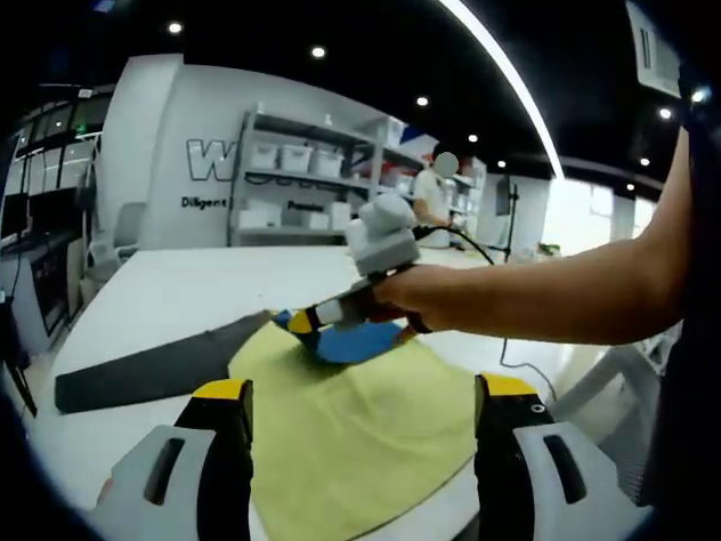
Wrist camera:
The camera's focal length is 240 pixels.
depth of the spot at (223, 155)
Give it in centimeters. 210.9 centimeters
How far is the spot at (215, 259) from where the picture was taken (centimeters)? 79.6 centimeters
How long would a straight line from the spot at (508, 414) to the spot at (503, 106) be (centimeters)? 428.4 centimeters
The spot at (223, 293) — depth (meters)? 0.527 meters
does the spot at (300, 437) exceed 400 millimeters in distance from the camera no
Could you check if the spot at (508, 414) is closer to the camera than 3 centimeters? no
